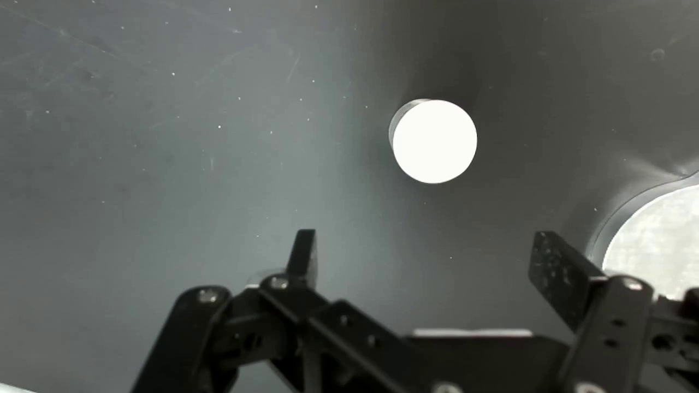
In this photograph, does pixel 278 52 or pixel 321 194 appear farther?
pixel 321 194

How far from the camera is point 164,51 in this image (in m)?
0.337

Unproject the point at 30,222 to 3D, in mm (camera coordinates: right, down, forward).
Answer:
(-306, 23, 383)

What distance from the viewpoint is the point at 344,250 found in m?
0.377

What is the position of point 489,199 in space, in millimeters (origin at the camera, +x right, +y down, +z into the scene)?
(123, 1, 358)

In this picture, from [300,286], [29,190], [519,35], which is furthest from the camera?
[29,190]

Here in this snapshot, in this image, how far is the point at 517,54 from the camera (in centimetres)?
32.5

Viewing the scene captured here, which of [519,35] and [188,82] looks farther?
[188,82]

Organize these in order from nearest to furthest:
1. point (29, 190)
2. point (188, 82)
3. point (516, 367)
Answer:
point (516, 367)
point (188, 82)
point (29, 190)

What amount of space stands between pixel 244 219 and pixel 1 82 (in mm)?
239

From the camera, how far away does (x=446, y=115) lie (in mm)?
247

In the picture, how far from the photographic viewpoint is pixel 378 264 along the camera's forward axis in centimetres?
37.9

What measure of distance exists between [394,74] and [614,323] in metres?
0.277

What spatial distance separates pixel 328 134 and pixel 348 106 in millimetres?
29

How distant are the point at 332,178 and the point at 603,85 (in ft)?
0.778

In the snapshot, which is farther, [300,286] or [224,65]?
[224,65]

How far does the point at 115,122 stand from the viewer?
0.354 metres

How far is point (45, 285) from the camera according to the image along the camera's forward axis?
0.400m

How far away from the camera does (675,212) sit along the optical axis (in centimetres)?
33.3

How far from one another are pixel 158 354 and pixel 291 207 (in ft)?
0.924

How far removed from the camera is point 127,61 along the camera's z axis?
0.341 metres

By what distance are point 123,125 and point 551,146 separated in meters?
0.373

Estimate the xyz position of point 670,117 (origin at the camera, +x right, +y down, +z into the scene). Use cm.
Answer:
(26.4, -6.7, 33.2)
